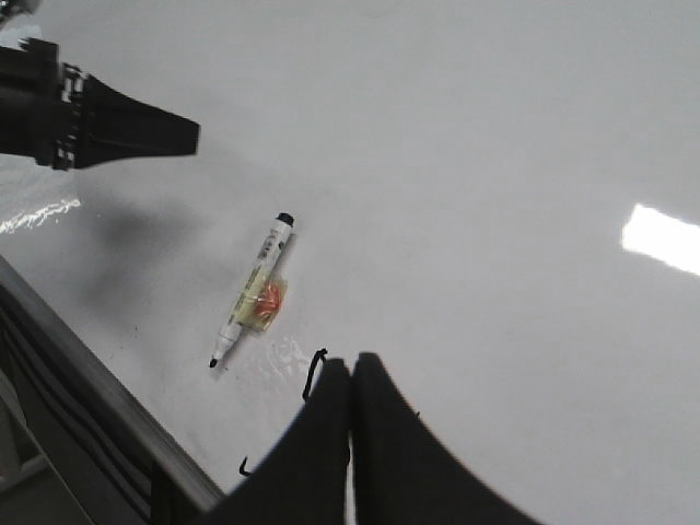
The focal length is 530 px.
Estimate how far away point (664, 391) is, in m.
0.310
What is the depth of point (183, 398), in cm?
43.3
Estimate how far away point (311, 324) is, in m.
0.416
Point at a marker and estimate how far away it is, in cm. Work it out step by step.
Pixel: (244, 306)
Edges: (214, 366), (289, 214)
Size in the image = sqrt((289 - 214)^2 + (366 - 214)^2) = 169 px
Actual size: about 13.2 cm
Distance = focal length * actual size / size in the image = 530 * 13.2 / 169 = 41.4 cm
